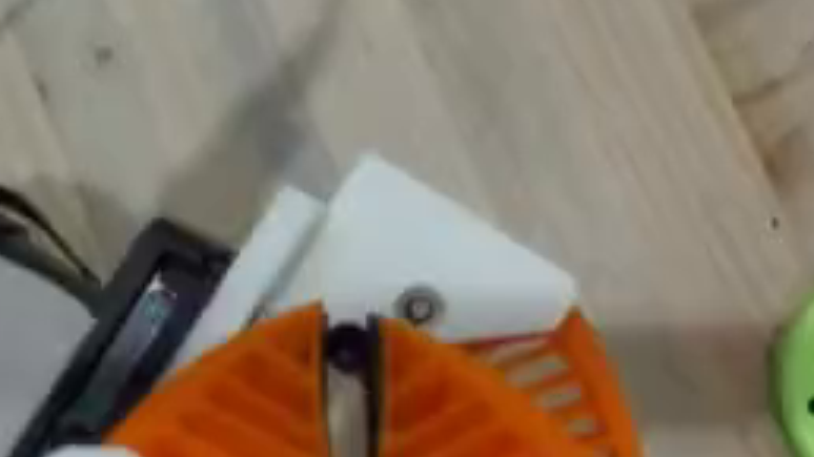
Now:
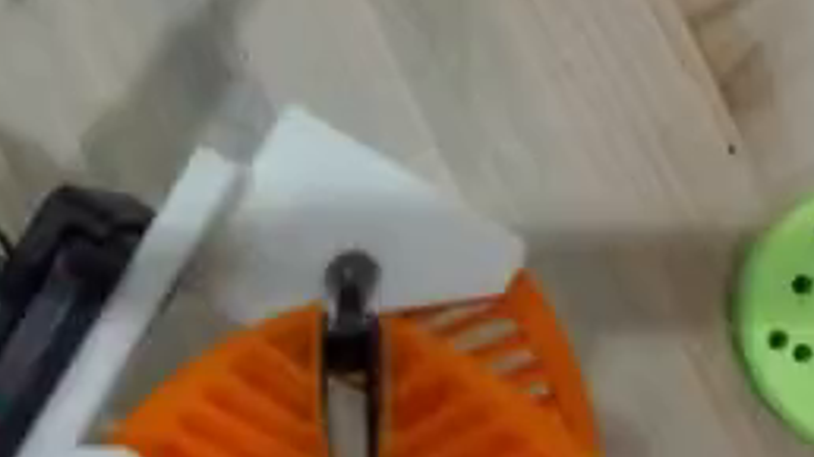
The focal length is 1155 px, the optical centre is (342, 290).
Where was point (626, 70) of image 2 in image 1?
[674, 144]
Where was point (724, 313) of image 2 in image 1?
[766, 380]
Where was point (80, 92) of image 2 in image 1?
[157, 150]
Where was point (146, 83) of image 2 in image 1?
[220, 143]
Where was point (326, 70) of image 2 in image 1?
[389, 136]
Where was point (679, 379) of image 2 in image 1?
[721, 442]
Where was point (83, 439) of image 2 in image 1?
hidden
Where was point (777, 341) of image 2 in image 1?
out of view
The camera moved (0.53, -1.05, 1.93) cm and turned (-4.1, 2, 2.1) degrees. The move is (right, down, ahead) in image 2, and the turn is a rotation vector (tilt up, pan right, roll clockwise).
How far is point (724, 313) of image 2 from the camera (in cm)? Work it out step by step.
In image 1: (766, 380)
Lens distortion: small
Without the rotation = (766, 380) rotated by (4.1, -2, -2.1) degrees = (721, 282)
Disparity in y = 282 - 313 = -31 px
Pixels from centre = 282 - 290 = -8 px
Depth = (focal length * move down - pixels from centre * move ahead) / disparity = (1155 * (-1.05) - (-8) * 1.93) / (-31) = (-1212.75 - (-15.44)) / (-31) = -1197.31 / (-31) = 38.6 cm
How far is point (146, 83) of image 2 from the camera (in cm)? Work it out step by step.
In image 1: (220, 143)
Lens distortion: small
Without the rotation = (220, 143) rotated by (4.1, -2, -2.1) degrees = (170, 63)
Disparity in x = 170 - 146 = 24 px
Pixels from centre = 170 - 342 = -172 px
Depth = (focal length * move right - pixels from centre * move ahead) / disparity = (1155 * 0.53 - (-172) * 1.93) / 24 = (612.15 - (-331.96)) / 24 = 944.11 / 24 = 39.3 cm
